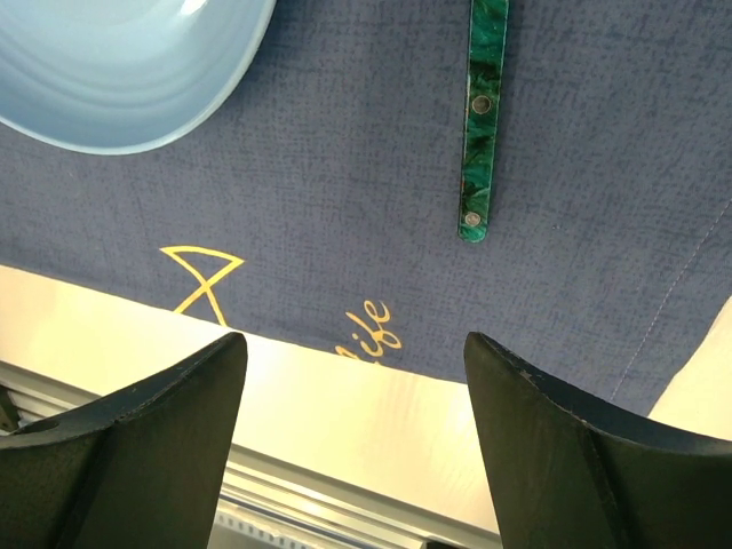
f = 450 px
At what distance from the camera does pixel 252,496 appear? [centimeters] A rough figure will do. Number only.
41
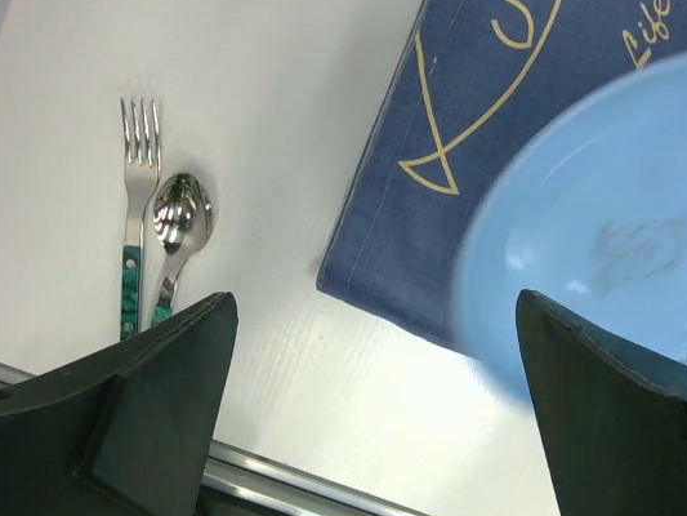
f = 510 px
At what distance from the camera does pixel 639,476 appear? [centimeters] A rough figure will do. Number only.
8
